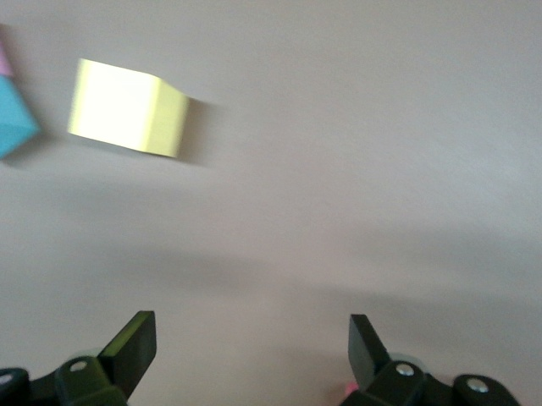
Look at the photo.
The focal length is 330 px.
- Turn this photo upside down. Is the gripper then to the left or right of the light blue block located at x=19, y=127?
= left
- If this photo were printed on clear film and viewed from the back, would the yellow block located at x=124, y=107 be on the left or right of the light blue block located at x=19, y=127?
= left
